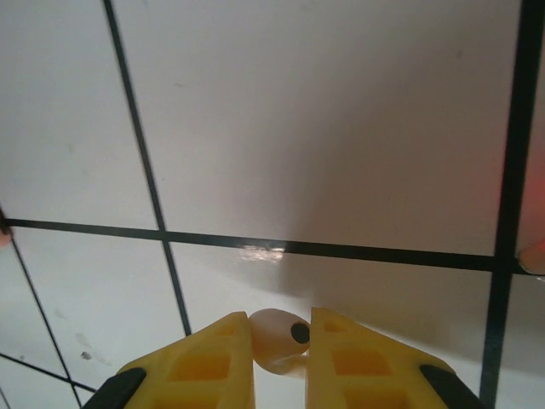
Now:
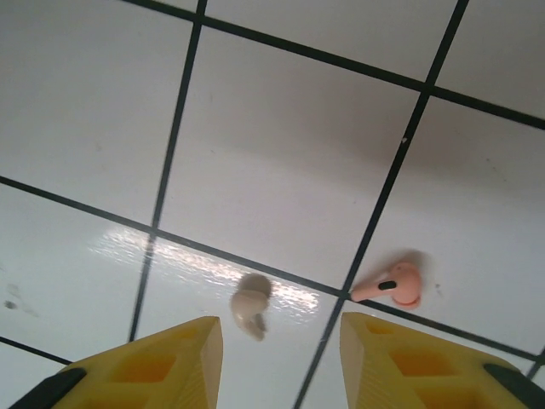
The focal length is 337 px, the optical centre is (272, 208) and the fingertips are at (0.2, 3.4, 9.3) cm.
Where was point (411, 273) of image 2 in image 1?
out of view
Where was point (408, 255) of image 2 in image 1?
out of view
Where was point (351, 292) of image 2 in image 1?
[518, 256]
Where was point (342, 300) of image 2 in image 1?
[503, 275]
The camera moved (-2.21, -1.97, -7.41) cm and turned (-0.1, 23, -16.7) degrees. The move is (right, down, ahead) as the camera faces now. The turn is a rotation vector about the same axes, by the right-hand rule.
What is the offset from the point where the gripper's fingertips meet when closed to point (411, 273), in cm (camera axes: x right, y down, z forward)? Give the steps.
In image 1: out of view, so can't triangulate
Depth by eye: about 15.1 cm
Right of the camera = (x - centre x) * depth / focal length = (411 - 272) * 15.1 / 337 = 6.2 cm
Down from the camera = (y - centre y) * depth / focal length = (273 - 208) * 15.1 / 337 = 2.9 cm
From the fingertips = (right, down, depth) - fingertips = (6.2, 2.9, 15.1) - (0.2, 3.4, 9.3) = (6.0, -0.5, 5.8) cm
Between the fingers? no
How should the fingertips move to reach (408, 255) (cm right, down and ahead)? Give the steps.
In image 1: out of view, so can't triangulate
Depth by eye: about 15.6 cm
Right of the camera = (x - centre x) * depth / focal length = (408 - 272) * 15.6 / 337 = 6.3 cm
Down from the camera = (y - centre y) * depth / focal length = (255 - 208) * 15.6 / 337 = 2.2 cm
From the fingertips = (right, down, depth) - fingertips = (6.3, 2.2, 15.6) - (0.2, 3.4, 9.3) = (6.1, -1.2, 6.3) cm
Between the fingers? no
